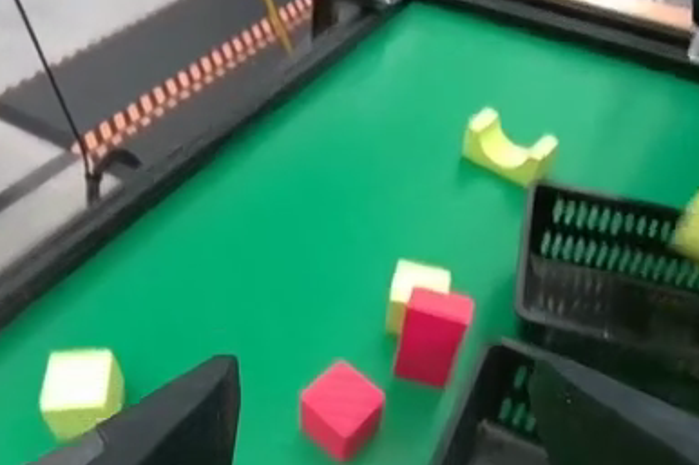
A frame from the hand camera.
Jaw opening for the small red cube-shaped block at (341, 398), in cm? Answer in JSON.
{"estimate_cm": 3.8}
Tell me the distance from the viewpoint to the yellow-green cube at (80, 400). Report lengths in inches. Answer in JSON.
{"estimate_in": 10.6}
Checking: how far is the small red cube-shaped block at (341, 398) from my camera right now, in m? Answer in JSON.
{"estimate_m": 0.274}
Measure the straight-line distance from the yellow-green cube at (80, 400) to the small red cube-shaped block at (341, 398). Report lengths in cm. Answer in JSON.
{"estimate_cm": 12.1}
